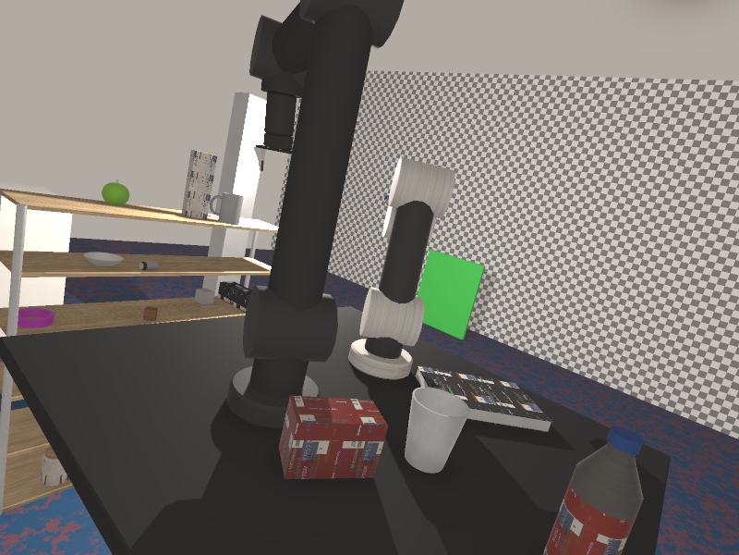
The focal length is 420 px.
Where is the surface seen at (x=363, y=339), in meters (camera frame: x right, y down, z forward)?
(-0.014, 0.144, 0.972)

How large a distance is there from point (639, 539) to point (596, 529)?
22.1 centimetres

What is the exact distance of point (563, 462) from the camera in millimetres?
718

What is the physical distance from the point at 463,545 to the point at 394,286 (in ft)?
1.612

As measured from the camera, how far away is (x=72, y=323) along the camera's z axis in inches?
47.95

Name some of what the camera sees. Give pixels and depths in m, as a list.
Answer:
- box (331, 438): 0.522 m
- bottle (599, 500): 0.420 m
- book (488, 399): 0.841 m
- cup (433, 427): 0.576 m

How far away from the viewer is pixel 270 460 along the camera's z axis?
54.5 centimetres

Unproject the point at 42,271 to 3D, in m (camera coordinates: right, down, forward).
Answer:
(-0.843, -0.016, 1.084)

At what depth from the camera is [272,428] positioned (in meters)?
0.613

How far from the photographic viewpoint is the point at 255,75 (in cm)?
82.6

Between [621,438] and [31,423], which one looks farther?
[31,423]

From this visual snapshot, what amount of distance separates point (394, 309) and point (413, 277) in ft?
0.259

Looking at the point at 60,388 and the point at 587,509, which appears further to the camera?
the point at 60,388

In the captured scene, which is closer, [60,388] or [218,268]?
[60,388]

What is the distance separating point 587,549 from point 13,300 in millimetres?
1271

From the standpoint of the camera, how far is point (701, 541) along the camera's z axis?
5.874ft

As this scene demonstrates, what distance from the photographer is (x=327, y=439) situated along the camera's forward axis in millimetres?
521

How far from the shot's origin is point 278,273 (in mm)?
609
